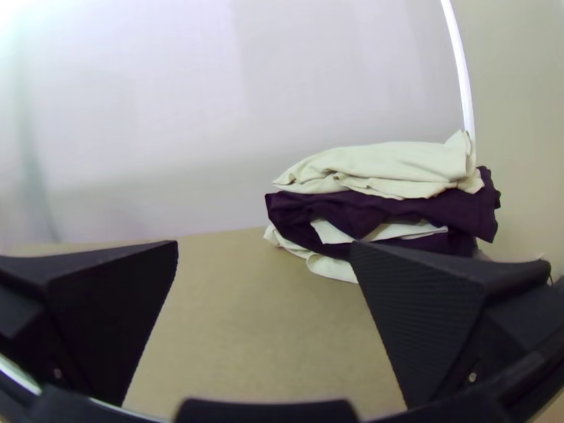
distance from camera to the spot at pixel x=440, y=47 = 534 mm.
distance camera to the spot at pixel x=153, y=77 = 553 mm.
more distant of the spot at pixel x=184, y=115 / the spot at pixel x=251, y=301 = The spot at pixel x=184, y=115.
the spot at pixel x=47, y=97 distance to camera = 539 mm.
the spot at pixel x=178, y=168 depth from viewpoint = 629 mm.
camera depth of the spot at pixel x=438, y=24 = 511 mm.
